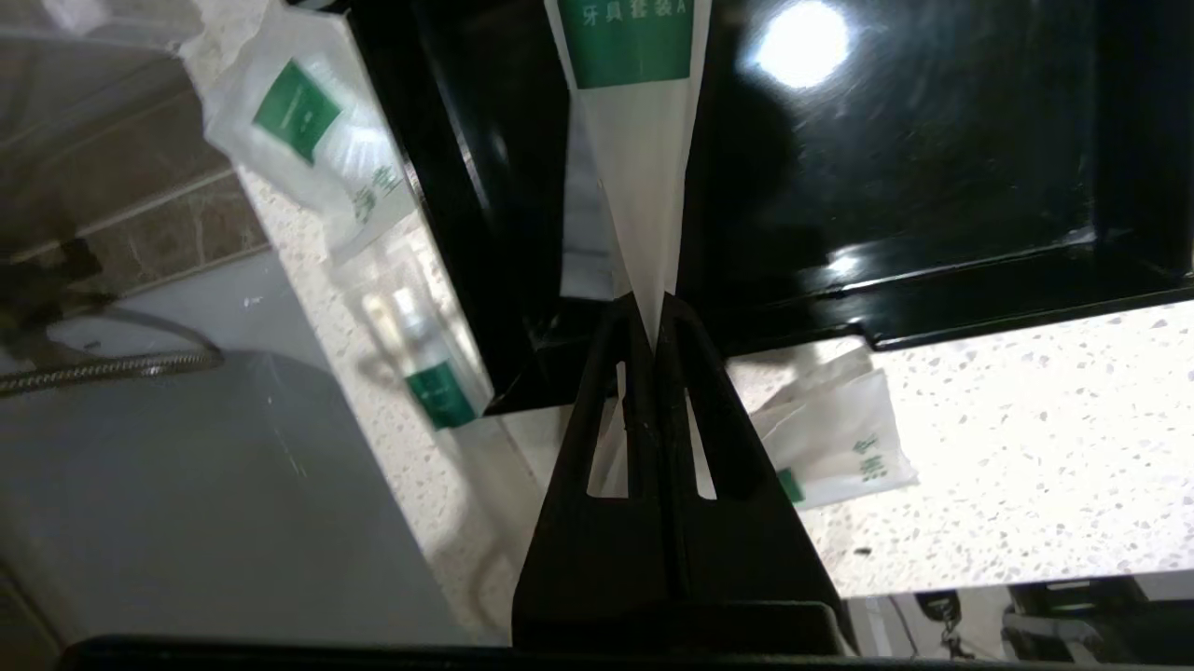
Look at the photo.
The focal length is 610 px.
Question: Would you mind estimating how wide the green label located at (296, 113) is, in cm?
Answer: roughly 2.5 centimetres

